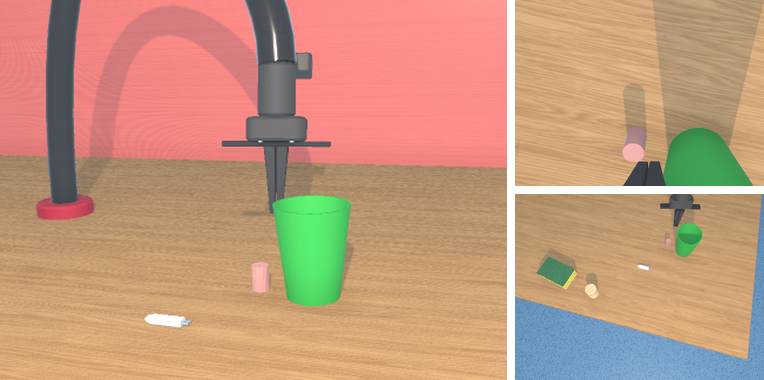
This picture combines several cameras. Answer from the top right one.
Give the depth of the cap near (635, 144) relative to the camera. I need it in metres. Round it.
0.22 m
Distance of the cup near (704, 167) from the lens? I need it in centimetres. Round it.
17 cm
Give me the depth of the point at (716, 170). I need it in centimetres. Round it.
17 cm
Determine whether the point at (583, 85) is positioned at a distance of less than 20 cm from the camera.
no
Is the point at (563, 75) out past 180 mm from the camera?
yes
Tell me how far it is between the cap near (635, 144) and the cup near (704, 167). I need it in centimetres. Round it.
7 cm
